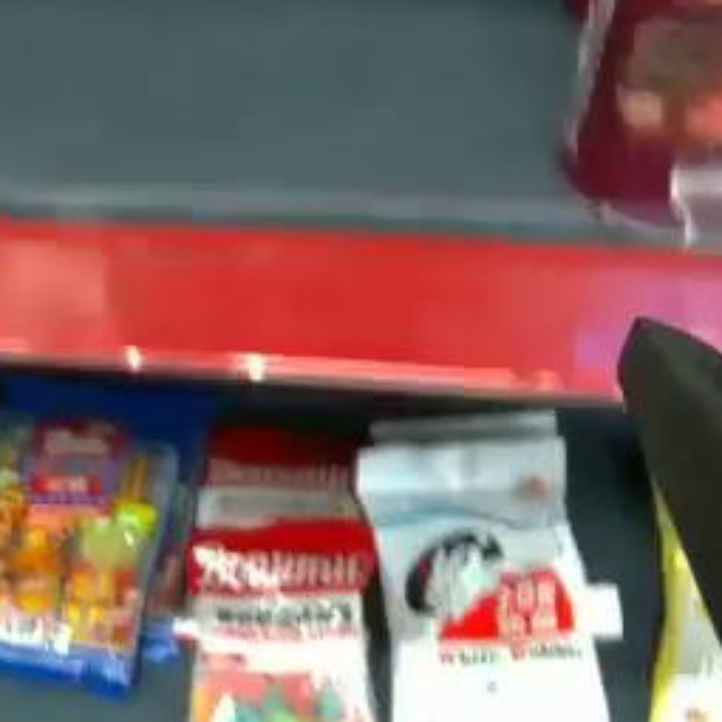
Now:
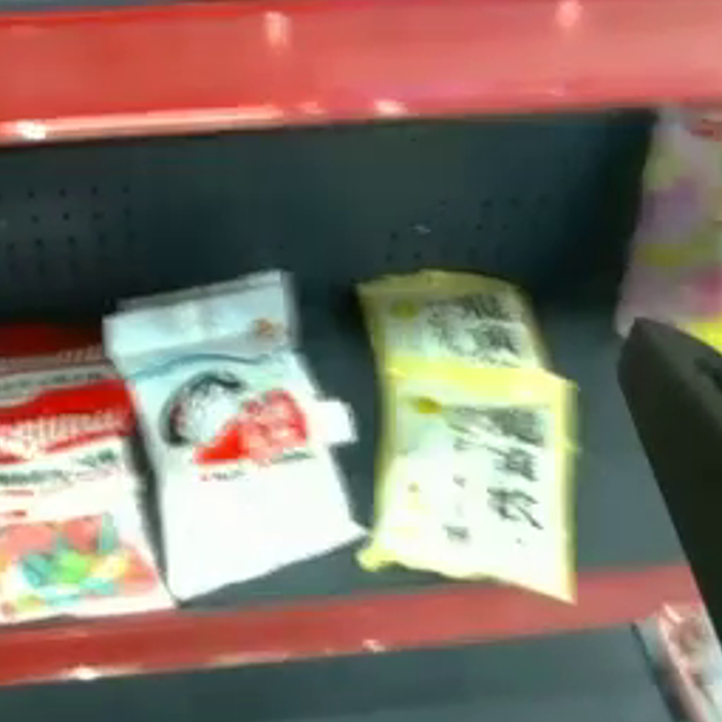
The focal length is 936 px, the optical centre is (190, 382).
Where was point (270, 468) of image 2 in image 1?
[524, 661]
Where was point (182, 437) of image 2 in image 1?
[426, 603]
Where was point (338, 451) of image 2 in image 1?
[605, 647]
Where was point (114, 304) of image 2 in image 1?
[372, 429]
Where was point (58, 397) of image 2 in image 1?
[294, 529]
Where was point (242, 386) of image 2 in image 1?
[501, 553]
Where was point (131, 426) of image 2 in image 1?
[372, 579]
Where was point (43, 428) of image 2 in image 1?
[276, 564]
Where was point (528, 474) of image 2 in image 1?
out of view
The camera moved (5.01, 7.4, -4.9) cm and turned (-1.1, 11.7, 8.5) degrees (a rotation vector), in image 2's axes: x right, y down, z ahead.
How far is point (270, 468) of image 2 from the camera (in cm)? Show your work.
Same point in image 1: (524, 661)
Lens distortion: small
Corrected for the turn = (524, 661) rotated by (1.1, -11.7, -8.5) degrees = (353, 592)
Shift in y = 592 − 468 = 124 px
Pixels from centre = 592 − 382 = 210 px
Depth = (focal length × move down − pixels from centre × move ahead) / shift = (936 × 7.4 − 210 × (-4.9)) / 124 = (6926.4 − (-1029)) / 124 = 7955.4 / 124 = 64.2 cm
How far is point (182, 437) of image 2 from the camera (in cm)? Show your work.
Same point in image 1: (426, 603)
Lens distortion: small
Corrected for the turn = (426, 603) rotated by (1.1, -11.7, -8.5) degrees = (258, 555)
Shift in y = 555 − 437 = 118 px
Pixels from centre = 555 − 382 = 173 px
Depth = (focal length × move down − pixels from centre × move ahead) / shift = (936 × 7.4 − 173 × (-4.9)) / 118 = (6926.4 − (-847.7)) / 118 = 7774.1 / 118 = 65.9 cm
